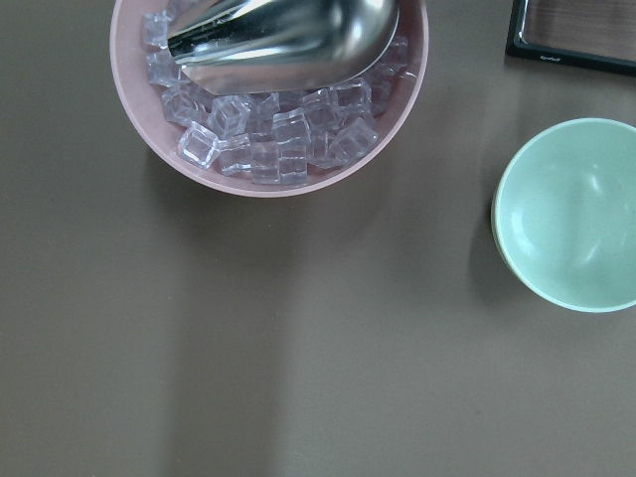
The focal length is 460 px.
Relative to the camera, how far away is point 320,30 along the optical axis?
27.7 cm

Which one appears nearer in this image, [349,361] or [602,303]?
[602,303]

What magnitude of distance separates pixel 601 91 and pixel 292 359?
13.24 inches

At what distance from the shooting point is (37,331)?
0.382m

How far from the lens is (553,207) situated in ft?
1.211

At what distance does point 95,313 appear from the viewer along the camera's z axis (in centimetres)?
38.1

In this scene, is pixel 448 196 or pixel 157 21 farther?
pixel 448 196

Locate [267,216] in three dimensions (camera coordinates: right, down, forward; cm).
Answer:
(-4.3, -1.7, 38.1)

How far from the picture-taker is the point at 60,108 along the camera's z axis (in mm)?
388

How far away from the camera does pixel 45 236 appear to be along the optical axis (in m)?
0.385

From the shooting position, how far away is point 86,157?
0.386m

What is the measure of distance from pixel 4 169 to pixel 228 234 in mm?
199

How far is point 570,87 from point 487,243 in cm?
14.7

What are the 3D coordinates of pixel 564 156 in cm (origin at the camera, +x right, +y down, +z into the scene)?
(18.9, -6.2, 35.4)

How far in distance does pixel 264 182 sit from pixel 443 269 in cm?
16.1

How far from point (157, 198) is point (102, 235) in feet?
0.180

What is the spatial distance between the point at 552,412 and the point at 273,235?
0.267 meters

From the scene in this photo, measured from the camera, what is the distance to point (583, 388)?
1.210 ft

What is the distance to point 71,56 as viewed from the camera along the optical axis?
390mm

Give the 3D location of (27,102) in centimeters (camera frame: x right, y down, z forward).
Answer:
(-24.8, -11.4, 38.9)

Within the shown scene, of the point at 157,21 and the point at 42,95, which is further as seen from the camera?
the point at 42,95
